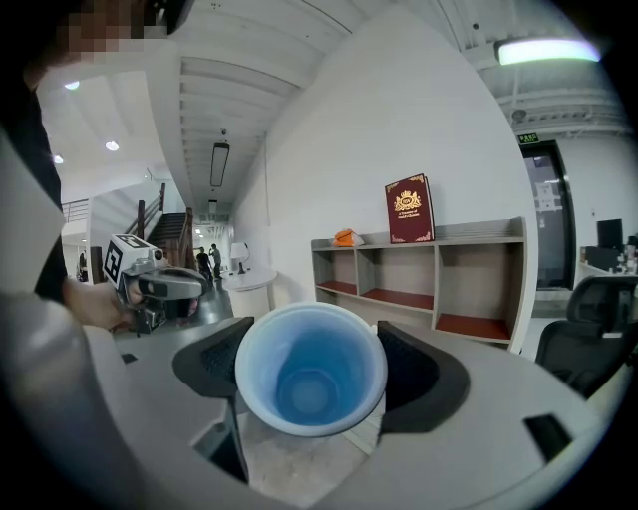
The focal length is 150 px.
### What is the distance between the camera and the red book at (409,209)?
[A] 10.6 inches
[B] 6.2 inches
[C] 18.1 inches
C

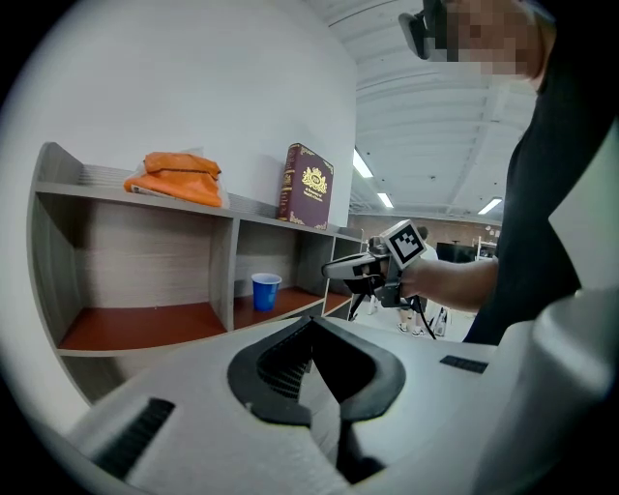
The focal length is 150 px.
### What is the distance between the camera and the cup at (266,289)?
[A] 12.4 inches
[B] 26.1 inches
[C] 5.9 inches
A

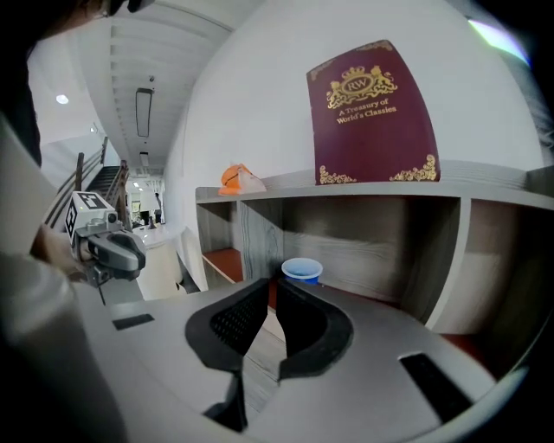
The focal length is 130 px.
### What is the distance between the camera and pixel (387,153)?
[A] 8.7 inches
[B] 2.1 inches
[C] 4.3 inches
C

